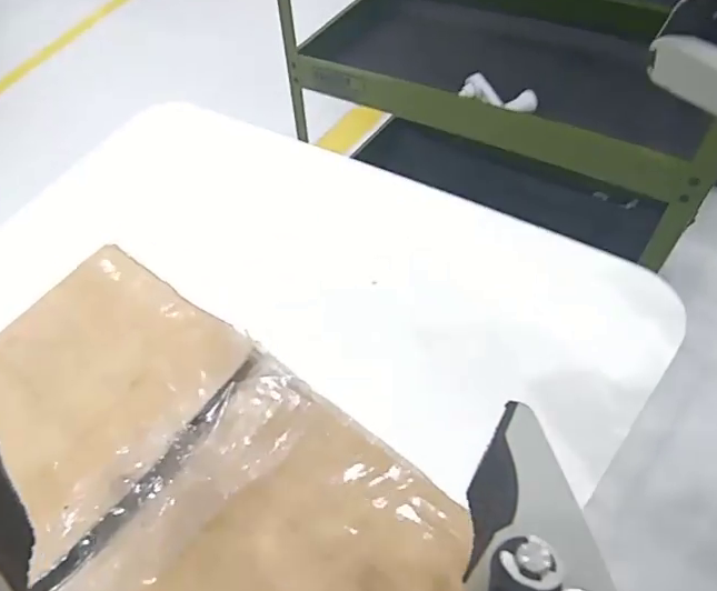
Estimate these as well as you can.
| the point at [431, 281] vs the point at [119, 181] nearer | the point at [431, 281] |
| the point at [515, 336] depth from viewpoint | 42.5 cm |
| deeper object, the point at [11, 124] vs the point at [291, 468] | the point at [11, 124] |
